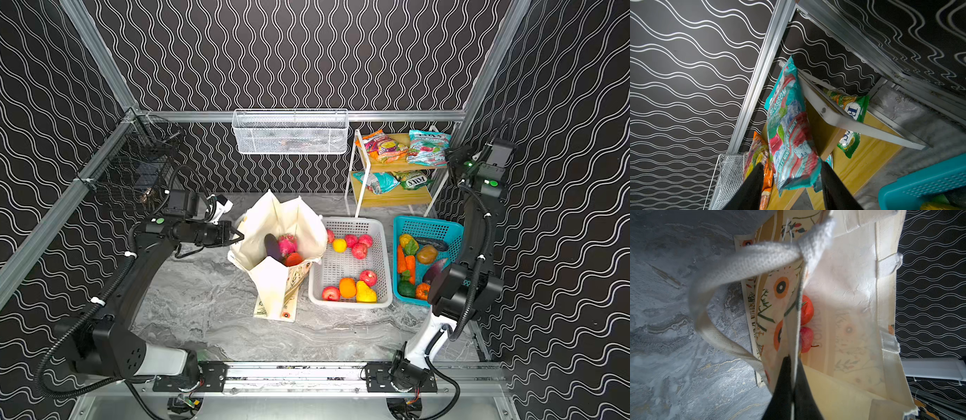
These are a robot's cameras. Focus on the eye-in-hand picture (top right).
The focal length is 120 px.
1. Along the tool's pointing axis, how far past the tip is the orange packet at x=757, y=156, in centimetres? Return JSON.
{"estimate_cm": 9.9}
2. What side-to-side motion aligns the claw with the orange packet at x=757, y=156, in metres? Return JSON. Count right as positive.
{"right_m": -0.066}
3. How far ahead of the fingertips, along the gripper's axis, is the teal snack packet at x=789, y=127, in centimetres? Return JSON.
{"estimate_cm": 4.4}
